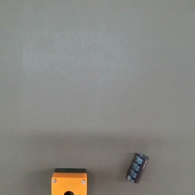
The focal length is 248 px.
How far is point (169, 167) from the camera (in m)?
0.554
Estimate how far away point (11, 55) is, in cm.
51.3
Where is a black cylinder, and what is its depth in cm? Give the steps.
Position in the image: (137, 167)
Opposite edges: (130, 181), (142, 154)
Size in pixels = sqrt((142 - 130)^2 + (181 - 154)^2) = 30 px
True size ≈ 6.5 cm
Depth = focal length * true size / size in pixels = 248 * 6.5 / 30 = 53.7 cm
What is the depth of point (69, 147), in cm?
54.7
